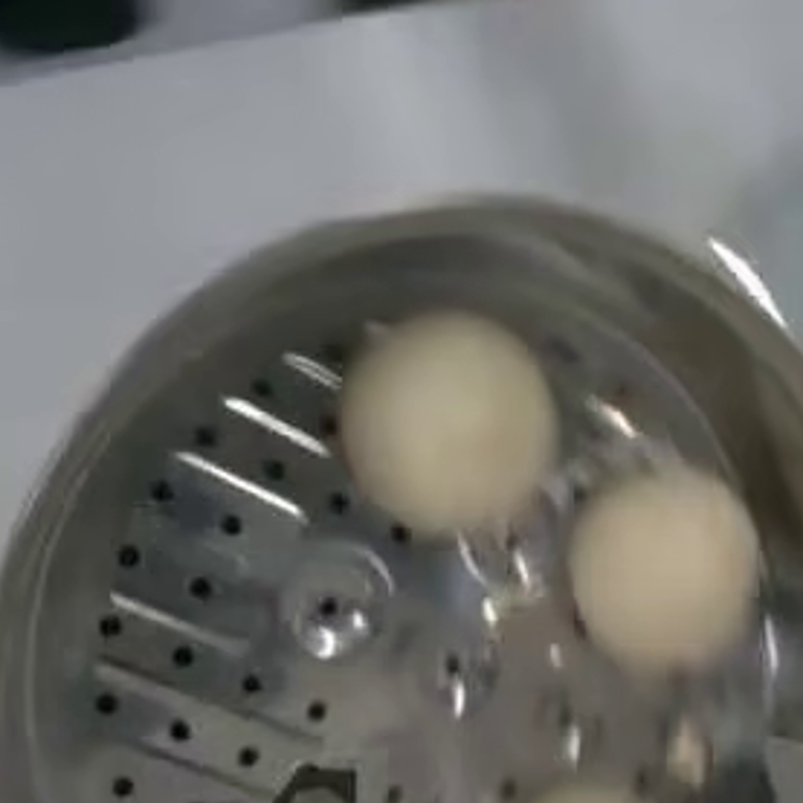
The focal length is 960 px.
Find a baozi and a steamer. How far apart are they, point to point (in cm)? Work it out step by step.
Baozi: at (447, 421), depth ≈ 30.5 cm
Steamer: at (155, 662), depth ≈ 31.2 cm
Gap in the image plane ≈ 12.4 cm
Depth gap = 31.2 − 30.5 = 0.7 cm
Total distance = √(gap in the image plane² + depth gap²) = √(12.4² + 0.7²) = 12.4 cm
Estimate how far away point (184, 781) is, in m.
0.317
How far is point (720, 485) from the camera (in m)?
0.366
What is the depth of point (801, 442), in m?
0.340
